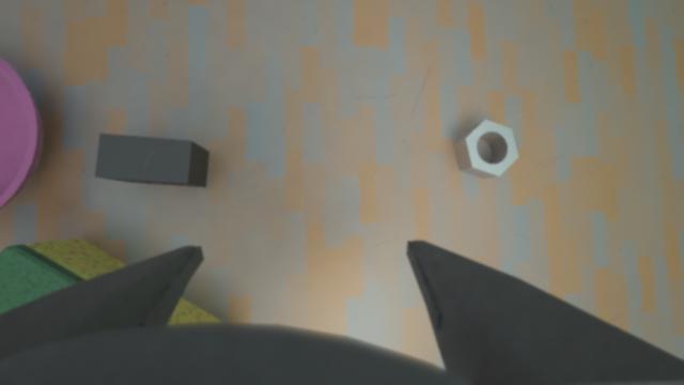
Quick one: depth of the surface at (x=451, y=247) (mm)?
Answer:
roughly 159 mm
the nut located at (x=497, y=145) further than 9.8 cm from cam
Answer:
yes
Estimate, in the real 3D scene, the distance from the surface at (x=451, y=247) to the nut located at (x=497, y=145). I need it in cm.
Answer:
roughly 5.9 cm
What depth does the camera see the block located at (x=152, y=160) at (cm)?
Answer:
roughly 12.3 cm
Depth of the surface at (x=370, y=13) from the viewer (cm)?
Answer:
roughly 16.2 cm
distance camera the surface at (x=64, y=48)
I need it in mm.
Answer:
roughly 143 mm
